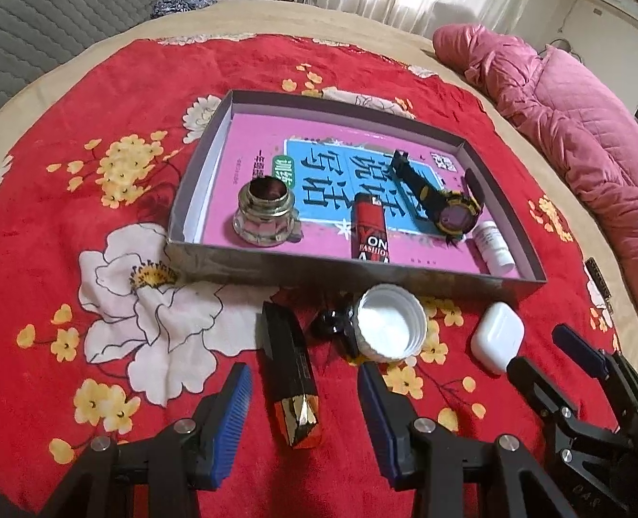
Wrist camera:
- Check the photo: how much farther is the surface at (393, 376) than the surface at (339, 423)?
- Approx. 2.8 centimeters
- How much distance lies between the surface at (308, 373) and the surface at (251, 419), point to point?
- Approx. 4.0 centimeters
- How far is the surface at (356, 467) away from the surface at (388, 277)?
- Approx. 11.5 centimeters
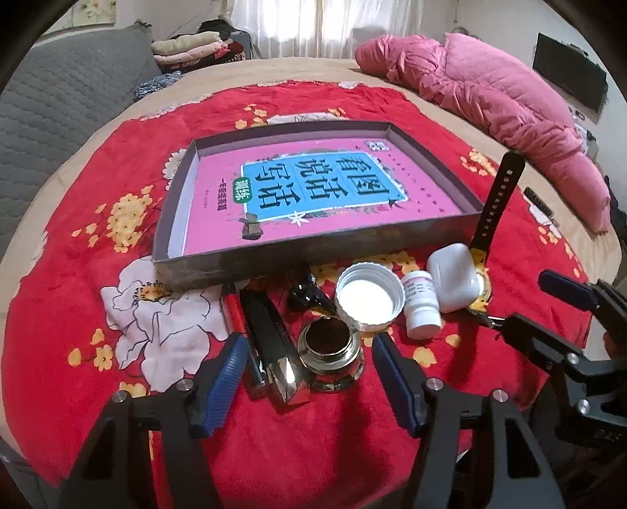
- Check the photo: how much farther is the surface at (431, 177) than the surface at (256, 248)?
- Approx. 10.3 centimeters
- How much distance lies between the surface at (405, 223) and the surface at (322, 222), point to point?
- Approx. 7.3 centimeters
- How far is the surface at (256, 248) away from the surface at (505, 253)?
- Approx. 25.7 centimeters
